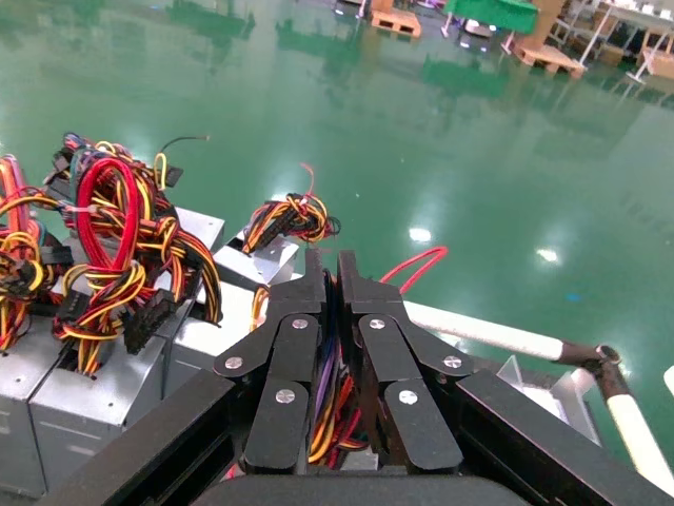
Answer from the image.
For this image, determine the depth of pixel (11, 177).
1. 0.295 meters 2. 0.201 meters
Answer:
1.
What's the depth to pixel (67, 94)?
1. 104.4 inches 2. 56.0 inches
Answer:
1.
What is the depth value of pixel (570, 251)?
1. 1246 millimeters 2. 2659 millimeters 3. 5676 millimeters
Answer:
2.
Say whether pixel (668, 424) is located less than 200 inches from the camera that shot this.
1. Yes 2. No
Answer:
1.
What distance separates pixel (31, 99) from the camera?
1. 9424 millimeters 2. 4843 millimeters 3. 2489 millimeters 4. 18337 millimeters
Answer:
3.
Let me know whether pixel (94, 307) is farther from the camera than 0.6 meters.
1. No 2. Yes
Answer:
1.
